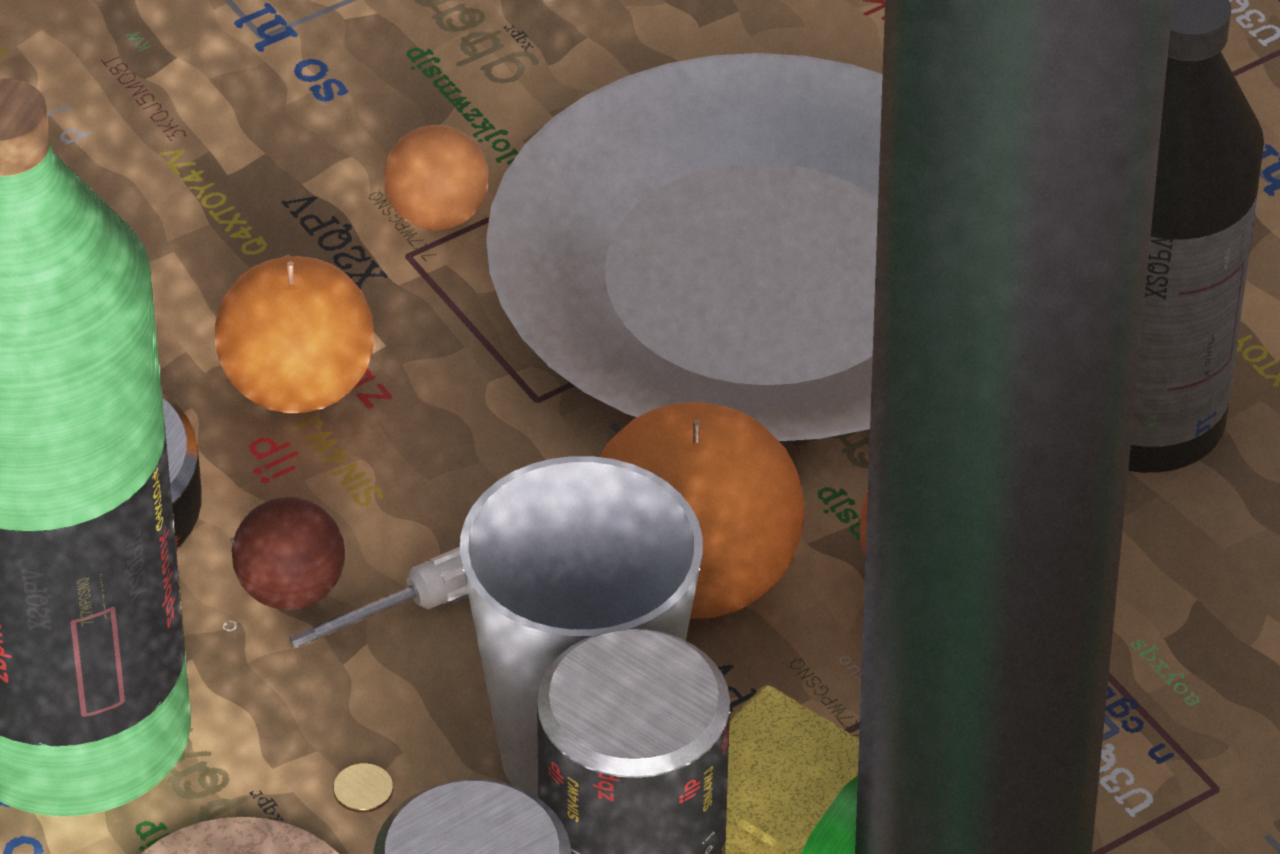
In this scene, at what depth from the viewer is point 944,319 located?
132.8 cm

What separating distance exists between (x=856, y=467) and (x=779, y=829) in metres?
0.217

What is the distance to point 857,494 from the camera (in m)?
1.917

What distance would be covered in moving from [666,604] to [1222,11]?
0.991ft

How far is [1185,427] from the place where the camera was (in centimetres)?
191.1

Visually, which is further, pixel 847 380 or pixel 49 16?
pixel 49 16

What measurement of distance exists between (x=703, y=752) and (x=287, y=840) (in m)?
0.195

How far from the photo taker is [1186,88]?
1.804 metres

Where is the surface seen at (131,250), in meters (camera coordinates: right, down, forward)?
(-0.171, -0.059, 1.661)

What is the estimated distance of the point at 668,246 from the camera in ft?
6.581

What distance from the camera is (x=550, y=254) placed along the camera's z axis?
199.0cm

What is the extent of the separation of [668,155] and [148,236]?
0.710ft

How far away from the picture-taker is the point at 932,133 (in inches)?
50.48

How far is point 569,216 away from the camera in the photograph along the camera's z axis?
6.588ft

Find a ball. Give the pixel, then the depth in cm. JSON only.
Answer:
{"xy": [288, 553], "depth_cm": 184.4}

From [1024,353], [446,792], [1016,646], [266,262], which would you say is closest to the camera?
[1024,353]

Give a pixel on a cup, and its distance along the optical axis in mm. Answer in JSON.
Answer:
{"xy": [570, 576], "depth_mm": 1806}

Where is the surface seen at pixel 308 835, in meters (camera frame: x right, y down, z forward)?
(-0.121, 0.149, 1.794)

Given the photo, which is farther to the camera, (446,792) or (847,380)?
(847,380)
